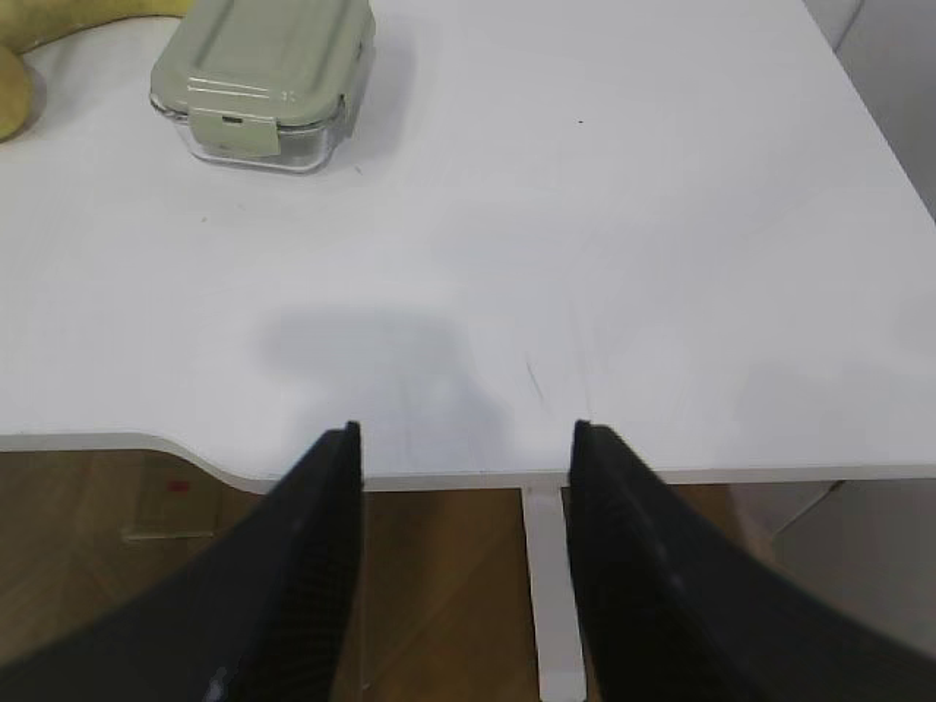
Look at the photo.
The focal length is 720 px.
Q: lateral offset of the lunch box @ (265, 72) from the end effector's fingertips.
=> Left by 4.0in
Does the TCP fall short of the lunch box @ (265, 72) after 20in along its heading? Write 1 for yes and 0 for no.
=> 0
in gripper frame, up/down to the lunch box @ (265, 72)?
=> Up by 1.4in
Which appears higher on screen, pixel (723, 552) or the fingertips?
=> The fingertips
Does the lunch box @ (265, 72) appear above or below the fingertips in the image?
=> Above
